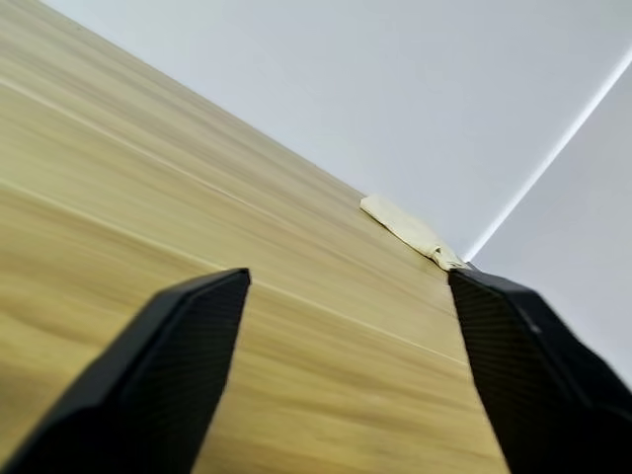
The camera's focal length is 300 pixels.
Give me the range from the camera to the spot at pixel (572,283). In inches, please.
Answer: The depth is 25.2 in.
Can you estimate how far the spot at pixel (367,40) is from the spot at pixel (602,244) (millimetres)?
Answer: Estimated: 619 mm.
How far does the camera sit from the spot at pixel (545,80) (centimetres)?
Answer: Maybe 64.7 cm.
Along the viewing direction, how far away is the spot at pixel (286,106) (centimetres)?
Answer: I'd estimate 56.7 cm.
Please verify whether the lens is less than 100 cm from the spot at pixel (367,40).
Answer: Yes
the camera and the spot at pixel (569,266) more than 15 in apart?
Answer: Yes
